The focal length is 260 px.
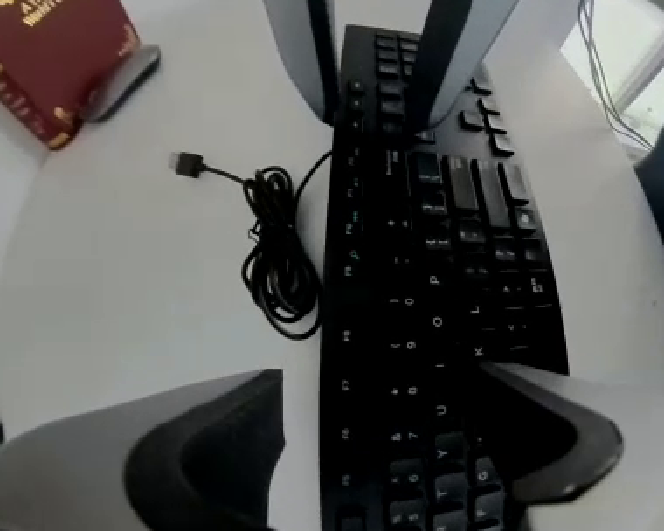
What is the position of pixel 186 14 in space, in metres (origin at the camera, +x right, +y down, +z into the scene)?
(-0.221, -0.339, 0.256)

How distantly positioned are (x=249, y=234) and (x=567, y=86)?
0.353 meters

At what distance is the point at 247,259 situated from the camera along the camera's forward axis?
0.160 meters

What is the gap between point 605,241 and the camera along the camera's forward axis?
0.134 meters

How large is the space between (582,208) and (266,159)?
0.241m

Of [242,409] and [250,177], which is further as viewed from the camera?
[250,177]

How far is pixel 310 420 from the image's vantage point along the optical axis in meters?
0.136

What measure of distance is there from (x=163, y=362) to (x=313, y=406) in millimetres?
96

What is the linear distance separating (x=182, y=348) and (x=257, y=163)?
130 mm

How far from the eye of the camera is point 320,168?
17.1cm

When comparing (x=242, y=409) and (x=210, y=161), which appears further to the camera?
(x=210, y=161)

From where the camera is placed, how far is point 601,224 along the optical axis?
0.453 ft

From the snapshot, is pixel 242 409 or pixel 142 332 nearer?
pixel 242 409

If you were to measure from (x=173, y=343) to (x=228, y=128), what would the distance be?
15.9 centimetres

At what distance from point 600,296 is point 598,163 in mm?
128

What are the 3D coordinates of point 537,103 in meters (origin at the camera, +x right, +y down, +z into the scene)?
(0.191, -0.151, 0.175)

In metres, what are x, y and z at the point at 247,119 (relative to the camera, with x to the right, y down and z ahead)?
(-0.070, -0.113, 0.188)

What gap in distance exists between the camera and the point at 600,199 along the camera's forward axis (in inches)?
5.63

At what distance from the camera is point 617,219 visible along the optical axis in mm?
137

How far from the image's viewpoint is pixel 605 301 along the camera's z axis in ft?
0.408

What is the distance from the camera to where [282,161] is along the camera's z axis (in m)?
0.174
